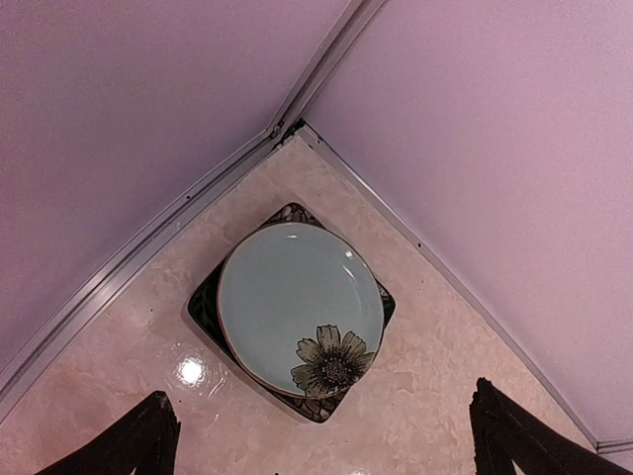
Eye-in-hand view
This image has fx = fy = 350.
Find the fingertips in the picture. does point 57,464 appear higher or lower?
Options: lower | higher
lower
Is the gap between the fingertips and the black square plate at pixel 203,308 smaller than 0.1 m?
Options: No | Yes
No
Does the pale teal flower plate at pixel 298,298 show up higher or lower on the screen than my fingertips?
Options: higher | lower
higher
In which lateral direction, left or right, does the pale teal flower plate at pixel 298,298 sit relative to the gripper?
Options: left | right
left
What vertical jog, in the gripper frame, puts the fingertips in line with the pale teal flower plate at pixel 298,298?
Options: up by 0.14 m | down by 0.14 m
down by 0.14 m
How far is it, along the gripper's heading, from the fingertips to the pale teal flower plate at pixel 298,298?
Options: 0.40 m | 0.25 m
0.25 m
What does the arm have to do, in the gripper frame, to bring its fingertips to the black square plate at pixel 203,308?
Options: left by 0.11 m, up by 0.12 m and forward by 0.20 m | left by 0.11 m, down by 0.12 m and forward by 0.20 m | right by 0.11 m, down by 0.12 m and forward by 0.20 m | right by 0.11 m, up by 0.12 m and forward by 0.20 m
left by 0.11 m, down by 0.12 m and forward by 0.20 m
